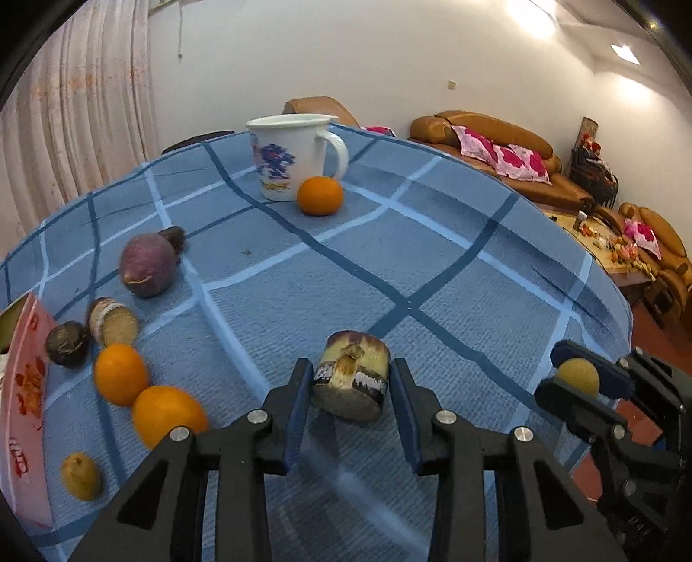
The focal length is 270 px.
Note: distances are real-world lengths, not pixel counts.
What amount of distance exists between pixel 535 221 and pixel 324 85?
2.422 m

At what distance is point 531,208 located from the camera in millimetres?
220

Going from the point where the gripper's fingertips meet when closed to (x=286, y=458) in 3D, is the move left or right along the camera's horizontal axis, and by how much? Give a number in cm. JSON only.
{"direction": "left", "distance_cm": 1.8}

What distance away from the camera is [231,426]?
7.1 cm

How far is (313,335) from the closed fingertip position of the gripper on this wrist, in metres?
0.034

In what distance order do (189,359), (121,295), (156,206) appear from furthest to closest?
(156,206)
(121,295)
(189,359)

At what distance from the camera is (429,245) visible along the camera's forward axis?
0.226 m

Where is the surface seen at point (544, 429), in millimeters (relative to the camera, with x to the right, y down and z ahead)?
(115, 77, 110)

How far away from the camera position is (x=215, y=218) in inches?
10.04

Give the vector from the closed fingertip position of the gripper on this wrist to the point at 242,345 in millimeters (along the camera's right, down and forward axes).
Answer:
(-61, -7, 14)

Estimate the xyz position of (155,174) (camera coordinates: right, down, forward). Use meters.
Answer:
(-0.282, -0.182, 0.281)

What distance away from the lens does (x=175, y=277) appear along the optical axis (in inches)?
7.25

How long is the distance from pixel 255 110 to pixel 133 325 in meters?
2.456

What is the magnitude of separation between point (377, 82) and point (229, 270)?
2.569 metres

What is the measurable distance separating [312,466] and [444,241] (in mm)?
210

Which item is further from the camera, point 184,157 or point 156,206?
point 184,157

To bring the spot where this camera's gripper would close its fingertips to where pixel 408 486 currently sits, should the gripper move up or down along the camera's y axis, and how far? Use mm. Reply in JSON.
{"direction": "down", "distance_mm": 50}

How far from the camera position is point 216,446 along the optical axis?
0.064 meters

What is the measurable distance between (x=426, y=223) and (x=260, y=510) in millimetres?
256

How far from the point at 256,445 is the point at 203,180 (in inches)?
14.49

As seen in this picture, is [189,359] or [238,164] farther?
[238,164]

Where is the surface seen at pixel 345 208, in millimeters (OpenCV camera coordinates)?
(-3, -96, 274)

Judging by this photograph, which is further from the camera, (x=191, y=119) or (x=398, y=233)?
(x=191, y=119)

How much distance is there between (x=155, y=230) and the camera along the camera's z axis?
0.240m

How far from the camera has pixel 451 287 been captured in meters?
0.192

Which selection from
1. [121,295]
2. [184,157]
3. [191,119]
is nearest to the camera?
[121,295]

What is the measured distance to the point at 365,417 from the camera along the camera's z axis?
11.2cm
